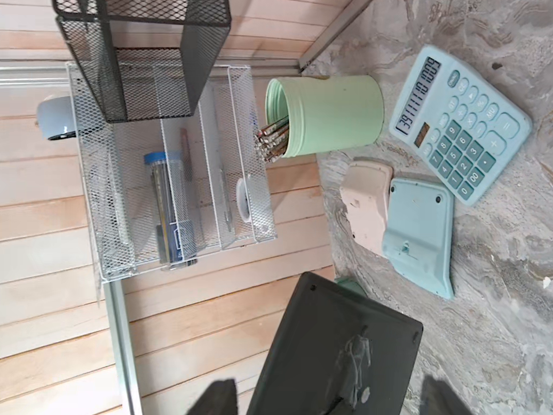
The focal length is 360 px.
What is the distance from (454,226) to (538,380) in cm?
17.8

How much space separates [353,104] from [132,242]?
443 mm

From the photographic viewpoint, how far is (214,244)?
2.394 feet

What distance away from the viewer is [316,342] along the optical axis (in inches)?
9.86

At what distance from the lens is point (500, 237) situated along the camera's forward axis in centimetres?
36.7

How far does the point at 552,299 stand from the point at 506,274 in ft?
0.17

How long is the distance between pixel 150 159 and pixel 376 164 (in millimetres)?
407

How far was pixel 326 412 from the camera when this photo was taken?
0.25m

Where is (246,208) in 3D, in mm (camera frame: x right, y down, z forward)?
(-54, -1, 722)

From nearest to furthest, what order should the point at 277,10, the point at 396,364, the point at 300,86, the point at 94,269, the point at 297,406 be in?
the point at 297,406
the point at 396,364
the point at 300,86
the point at 277,10
the point at 94,269

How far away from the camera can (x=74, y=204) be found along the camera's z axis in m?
0.71

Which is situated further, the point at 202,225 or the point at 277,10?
the point at 202,225

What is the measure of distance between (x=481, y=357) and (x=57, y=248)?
2.321 feet

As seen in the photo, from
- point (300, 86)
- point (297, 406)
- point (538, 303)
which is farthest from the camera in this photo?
point (300, 86)

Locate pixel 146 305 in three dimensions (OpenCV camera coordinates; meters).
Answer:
(-0.246, 0.177, 0.756)

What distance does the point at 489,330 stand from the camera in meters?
0.40

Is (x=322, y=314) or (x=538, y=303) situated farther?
(x=538, y=303)

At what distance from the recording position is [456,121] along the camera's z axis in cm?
37.1

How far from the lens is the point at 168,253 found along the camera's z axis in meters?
0.69

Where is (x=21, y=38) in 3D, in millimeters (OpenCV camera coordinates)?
(-371, -236, 588)

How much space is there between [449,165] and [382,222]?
168mm

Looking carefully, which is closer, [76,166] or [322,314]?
[322,314]

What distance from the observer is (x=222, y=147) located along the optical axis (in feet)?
2.41
